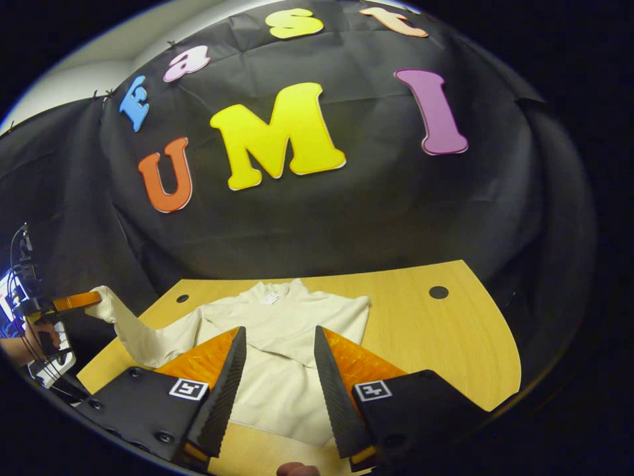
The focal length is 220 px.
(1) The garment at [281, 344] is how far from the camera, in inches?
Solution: 14.8 inches
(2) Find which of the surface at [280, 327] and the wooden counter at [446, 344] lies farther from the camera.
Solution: the surface at [280, 327]
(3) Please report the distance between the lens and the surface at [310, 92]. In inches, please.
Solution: 17.6 inches
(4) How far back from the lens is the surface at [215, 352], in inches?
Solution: 3.8 inches
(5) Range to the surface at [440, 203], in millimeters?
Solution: 523 millimeters
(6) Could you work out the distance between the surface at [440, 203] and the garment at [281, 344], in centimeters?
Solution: 56.7 centimeters
